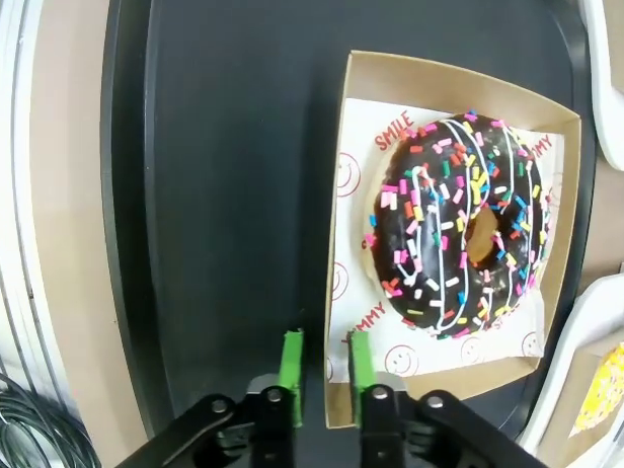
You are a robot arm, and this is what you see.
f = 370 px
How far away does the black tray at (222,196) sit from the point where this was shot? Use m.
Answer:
About 0.126 meters
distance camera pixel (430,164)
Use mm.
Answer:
About 113 millimeters
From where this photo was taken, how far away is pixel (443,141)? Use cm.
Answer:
About 11.4 centimeters
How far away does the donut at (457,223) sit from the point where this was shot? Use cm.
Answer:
About 11.9 centimeters
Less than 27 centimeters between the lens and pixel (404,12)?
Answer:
Yep
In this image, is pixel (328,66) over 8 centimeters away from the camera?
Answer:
Yep
